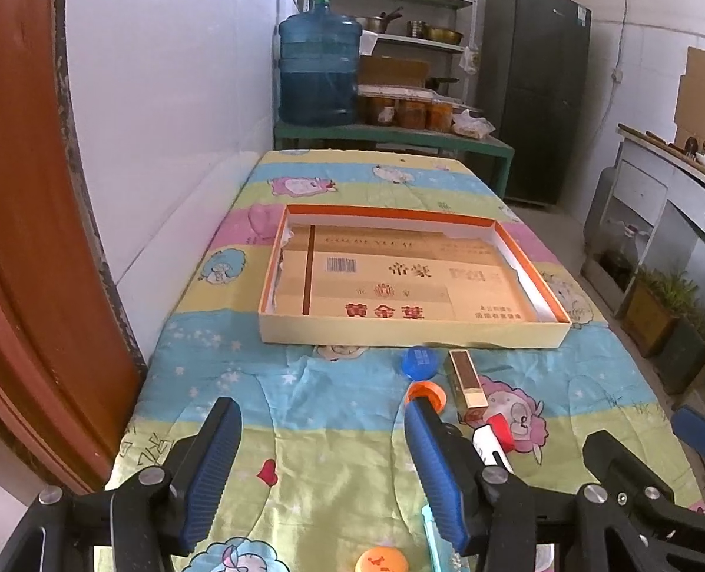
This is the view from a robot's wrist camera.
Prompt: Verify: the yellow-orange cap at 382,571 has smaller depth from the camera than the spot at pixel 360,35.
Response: yes

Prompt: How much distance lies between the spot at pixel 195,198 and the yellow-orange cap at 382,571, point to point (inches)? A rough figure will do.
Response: 16 inches

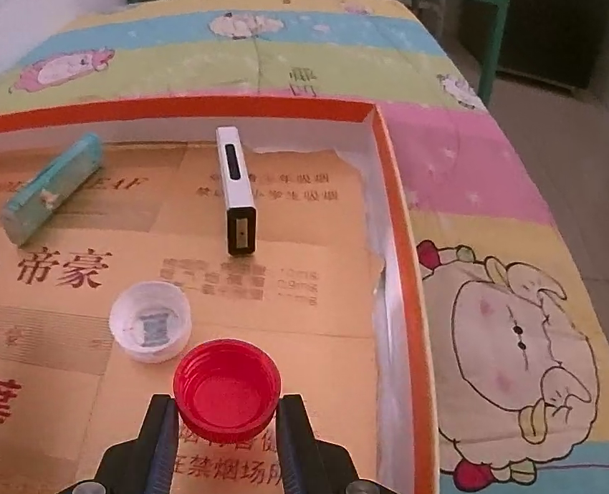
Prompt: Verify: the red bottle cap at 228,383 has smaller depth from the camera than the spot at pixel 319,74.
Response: yes

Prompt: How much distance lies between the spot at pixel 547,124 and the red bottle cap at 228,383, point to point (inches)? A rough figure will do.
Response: 69 inches

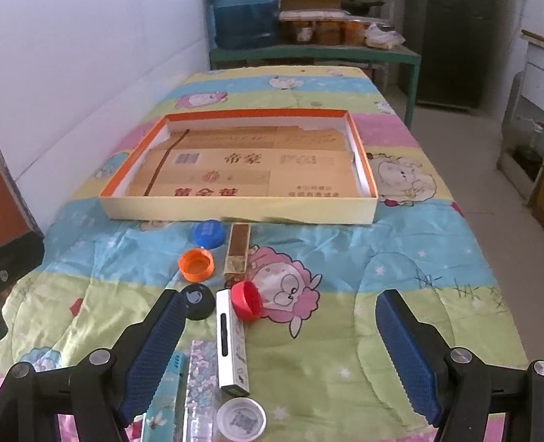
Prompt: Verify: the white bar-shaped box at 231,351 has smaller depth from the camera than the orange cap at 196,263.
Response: yes

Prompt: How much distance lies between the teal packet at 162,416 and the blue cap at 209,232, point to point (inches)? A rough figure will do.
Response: 7 inches

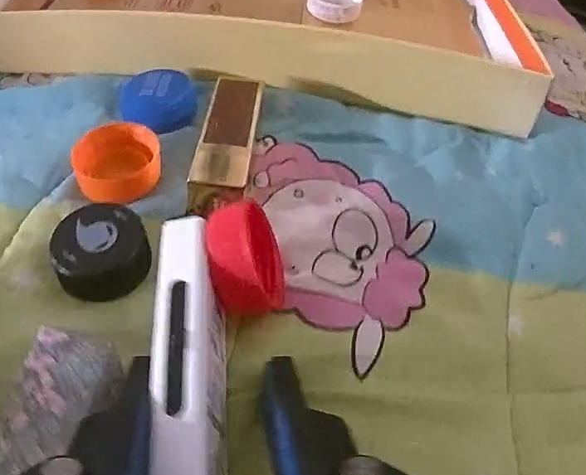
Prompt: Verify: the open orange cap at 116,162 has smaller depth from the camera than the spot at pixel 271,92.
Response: yes

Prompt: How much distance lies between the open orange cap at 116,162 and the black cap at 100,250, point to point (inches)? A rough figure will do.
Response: 2 inches

